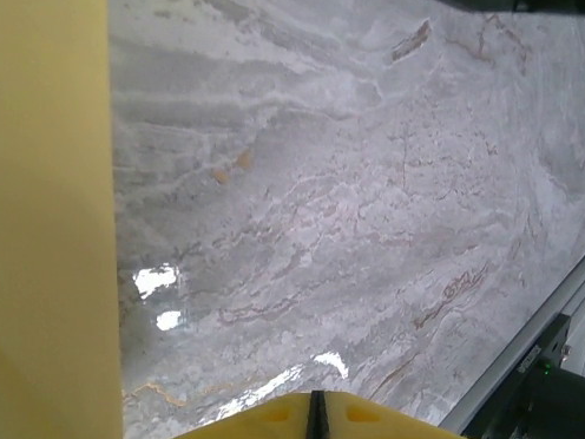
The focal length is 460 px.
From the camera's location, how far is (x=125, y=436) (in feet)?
0.34

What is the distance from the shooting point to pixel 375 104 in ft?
0.47

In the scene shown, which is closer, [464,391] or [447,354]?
[447,354]

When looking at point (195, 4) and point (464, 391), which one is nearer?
point (195, 4)

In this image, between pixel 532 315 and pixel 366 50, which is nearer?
pixel 366 50

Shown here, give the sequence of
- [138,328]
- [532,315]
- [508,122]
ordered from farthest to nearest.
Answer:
[532,315] > [508,122] > [138,328]

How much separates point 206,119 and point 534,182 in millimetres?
242

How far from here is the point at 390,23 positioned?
141 mm

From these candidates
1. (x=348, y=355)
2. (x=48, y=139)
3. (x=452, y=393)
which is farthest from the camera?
(x=452, y=393)

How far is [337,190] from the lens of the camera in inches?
5.50

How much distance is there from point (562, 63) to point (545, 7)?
232 millimetres

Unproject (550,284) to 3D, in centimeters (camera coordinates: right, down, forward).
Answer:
(21.1, 5.3, 36.6)

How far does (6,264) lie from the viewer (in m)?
0.08

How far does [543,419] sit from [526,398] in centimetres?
1.8

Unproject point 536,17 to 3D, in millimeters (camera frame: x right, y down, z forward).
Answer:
(118, -98, 223)

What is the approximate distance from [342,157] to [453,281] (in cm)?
11.3

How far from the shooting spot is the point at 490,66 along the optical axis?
7.77 inches

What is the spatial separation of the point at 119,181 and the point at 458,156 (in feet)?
0.48

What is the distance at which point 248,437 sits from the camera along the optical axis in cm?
6.9

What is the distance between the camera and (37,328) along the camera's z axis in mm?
81

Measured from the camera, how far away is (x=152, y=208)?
97mm

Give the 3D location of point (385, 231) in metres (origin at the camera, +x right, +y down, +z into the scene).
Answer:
(0.033, 0.004, 0.164)

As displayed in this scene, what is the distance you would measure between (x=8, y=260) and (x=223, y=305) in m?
0.05
